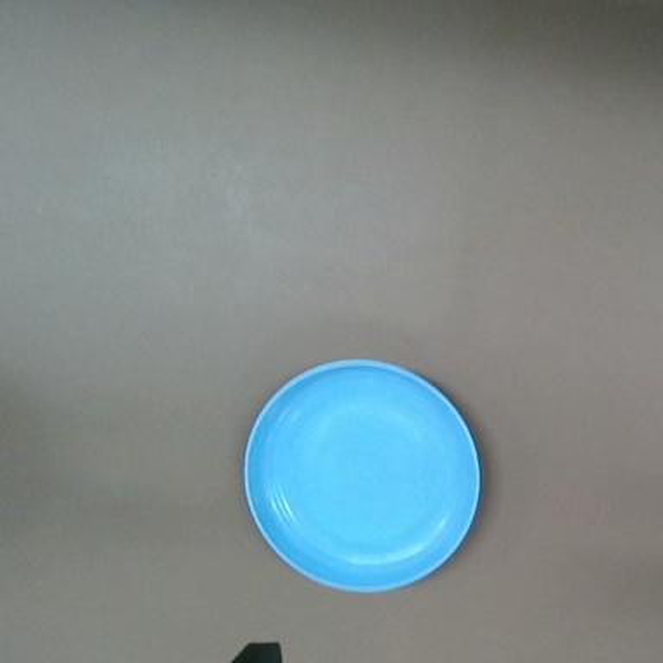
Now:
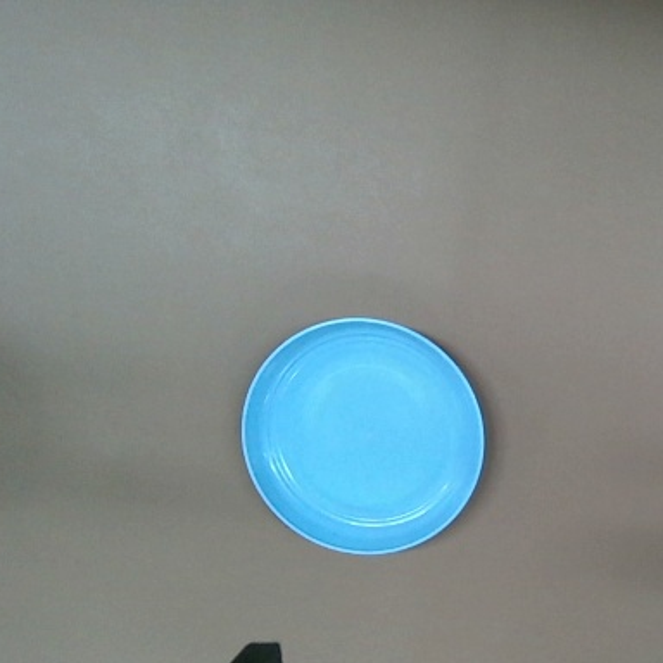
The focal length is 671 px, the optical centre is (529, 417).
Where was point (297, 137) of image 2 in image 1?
[300, 191]
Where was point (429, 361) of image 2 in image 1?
[425, 402]
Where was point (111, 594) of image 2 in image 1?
[113, 633]
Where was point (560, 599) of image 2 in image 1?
[555, 634]
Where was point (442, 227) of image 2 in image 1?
[438, 273]
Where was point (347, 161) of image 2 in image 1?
[348, 213]
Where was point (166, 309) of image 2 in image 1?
[173, 354]
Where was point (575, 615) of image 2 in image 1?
[571, 649]
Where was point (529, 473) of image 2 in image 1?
[523, 509]
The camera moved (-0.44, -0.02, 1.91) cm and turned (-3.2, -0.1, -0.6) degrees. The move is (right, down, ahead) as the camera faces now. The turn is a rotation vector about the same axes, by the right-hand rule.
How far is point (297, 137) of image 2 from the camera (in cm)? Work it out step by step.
In image 1: (300, 191)
Lens distortion: small
Without the rotation = (300, 191) rotated by (3.2, 0.1, 0.6) degrees = (299, 146)
Disparity in y = 146 - 137 = 9 px, too small to triangulate
Depth by eye: about 51.8 cm
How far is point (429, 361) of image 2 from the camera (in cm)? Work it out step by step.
In image 1: (425, 402)
Lens distortion: small
Without the rotation = (425, 402) rotated by (3.2, 0.1, 0.6) degrees = (426, 363)
Disparity in x = 426 - 429 = -3 px, too small to triangulate
Depth by eye: about 54.1 cm
